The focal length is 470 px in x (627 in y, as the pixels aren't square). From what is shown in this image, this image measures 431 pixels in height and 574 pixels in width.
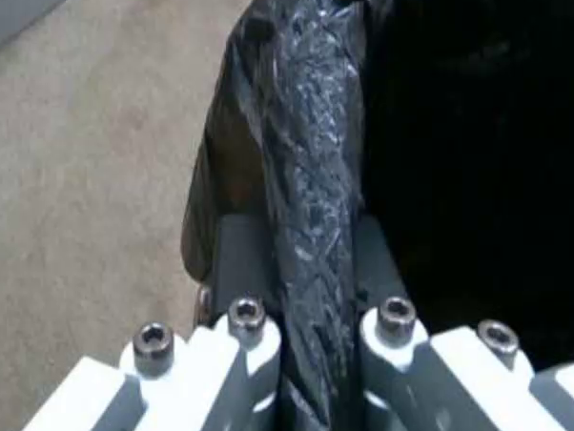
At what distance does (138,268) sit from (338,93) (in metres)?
0.492

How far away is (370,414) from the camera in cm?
8.6

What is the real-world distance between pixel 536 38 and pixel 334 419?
15.0cm

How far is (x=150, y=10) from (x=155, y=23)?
29 mm

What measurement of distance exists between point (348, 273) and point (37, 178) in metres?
0.563

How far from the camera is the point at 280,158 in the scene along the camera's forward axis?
3.91 inches

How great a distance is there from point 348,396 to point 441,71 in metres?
0.129

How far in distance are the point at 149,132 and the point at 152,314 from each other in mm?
239

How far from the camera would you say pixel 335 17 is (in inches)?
4.34

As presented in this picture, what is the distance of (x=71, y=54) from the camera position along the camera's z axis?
2.277 feet

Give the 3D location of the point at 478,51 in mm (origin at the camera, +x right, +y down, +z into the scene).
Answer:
(72, -46, 181)

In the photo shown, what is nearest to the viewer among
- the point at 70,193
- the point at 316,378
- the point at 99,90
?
the point at 316,378

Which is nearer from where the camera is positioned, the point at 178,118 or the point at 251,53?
the point at 251,53

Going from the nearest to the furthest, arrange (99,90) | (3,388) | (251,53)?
(251,53), (3,388), (99,90)

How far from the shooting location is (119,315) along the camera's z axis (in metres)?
0.512

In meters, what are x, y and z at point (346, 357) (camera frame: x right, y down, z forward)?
(0.011, 0.019, 0.085)

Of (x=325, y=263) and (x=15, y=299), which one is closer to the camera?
(x=325, y=263)

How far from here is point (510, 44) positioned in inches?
7.12

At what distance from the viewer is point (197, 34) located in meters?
0.867

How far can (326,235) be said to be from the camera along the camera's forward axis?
92mm

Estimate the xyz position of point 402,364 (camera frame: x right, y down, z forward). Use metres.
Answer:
(0.020, 0.019, 0.081)

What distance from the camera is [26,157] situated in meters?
0.562

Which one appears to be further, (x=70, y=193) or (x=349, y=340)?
(x=70, y=193)
